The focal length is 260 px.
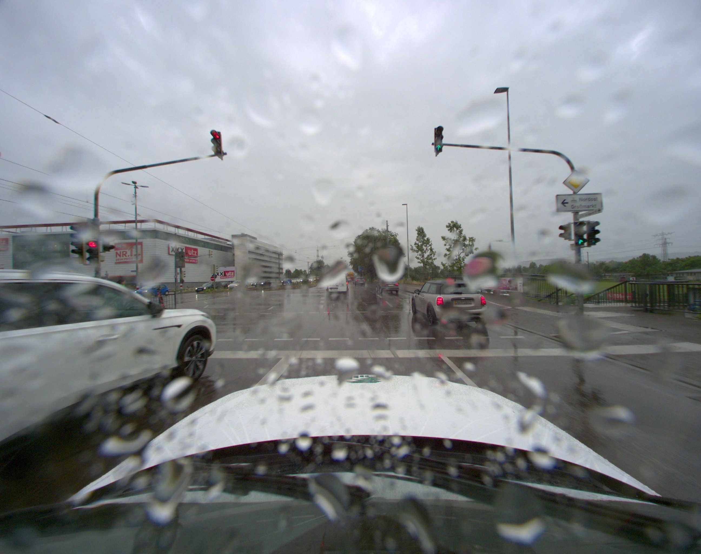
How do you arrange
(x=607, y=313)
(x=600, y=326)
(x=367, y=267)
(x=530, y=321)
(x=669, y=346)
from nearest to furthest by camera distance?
(x=669, y=346) → (x=600, y=326) → (x=530, y=321) → (x=607, y=313) → (x=367, y=267)

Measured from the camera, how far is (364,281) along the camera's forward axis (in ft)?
141

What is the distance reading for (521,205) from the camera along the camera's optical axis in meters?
9.58

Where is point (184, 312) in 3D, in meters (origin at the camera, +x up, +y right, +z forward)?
(-0.54, -2.55, 3.90)

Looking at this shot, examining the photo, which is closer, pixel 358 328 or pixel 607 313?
pixel 358 328

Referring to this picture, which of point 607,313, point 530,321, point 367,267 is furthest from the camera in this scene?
point 367,267

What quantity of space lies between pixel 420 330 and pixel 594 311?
22.7 ft

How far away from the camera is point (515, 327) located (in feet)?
24.7

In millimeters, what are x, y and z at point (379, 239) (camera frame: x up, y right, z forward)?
(9449, 6430, 69311)

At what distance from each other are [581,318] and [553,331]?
2457 millimetres

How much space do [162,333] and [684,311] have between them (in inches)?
522

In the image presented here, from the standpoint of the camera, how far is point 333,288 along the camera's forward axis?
19.8 m

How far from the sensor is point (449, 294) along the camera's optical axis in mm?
7397

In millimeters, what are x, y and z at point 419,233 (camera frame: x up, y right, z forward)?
(5906, 9082, 36996)

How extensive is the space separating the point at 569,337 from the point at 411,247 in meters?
31.4

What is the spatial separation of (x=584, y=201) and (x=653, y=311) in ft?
16.0

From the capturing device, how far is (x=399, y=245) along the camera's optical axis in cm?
4942

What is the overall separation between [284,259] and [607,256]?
31.5 m

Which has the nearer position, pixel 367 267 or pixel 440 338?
pixel 440 338

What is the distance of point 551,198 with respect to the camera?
363 inches

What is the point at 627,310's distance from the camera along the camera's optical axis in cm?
922

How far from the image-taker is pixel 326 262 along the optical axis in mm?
19791
